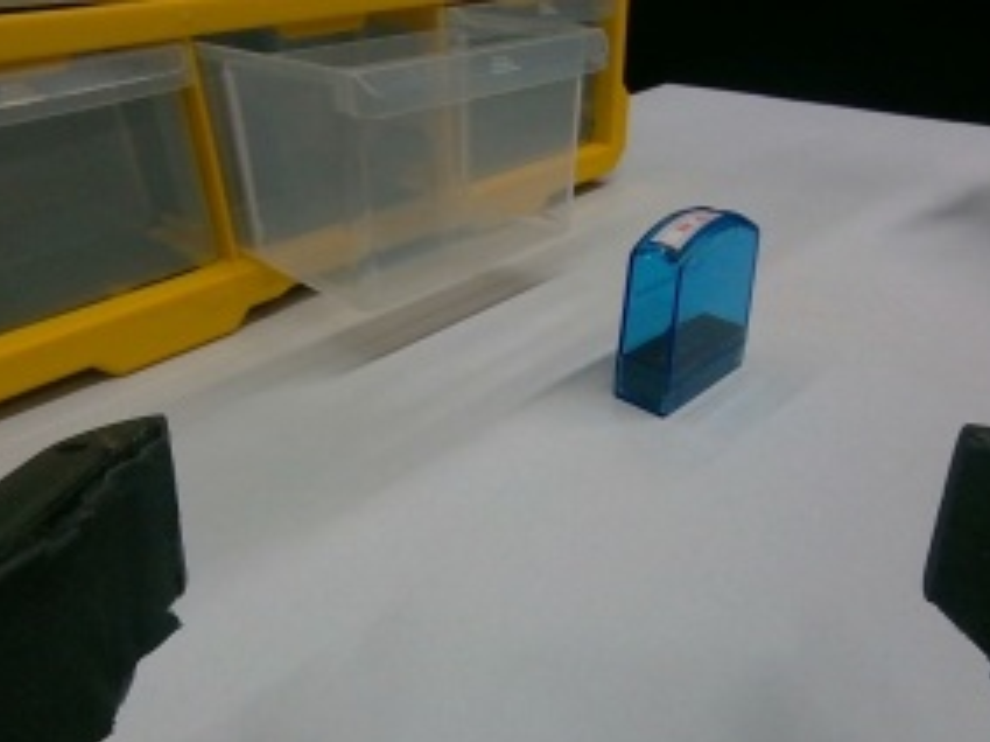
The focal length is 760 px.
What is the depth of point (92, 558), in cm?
7.3
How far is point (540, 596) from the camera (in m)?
0.191
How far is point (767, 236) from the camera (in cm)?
38.5
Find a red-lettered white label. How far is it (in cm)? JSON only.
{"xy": [690, 218], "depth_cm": 24.0}
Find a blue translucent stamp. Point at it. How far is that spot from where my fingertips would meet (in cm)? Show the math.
Where the fingertips would meet: pixel (547, 471), depth ≈ 11.4 cm
Blue translucent stamp: pixel (690, 271), depth ≈ 23.1 cm
Ahead = object depth - fingertip depth = 23.1 - 11.4 = 11.7 cm
Right of the fingertips ≈ 5.4 cm
Down from the fingertips ≈ -5.3 cm
Distance = sqrt(ahead^2 + right^2 + down^2) = sqrt(11.7^2 + 5.4^2 + (-5.3)^2) = 13.9 cm
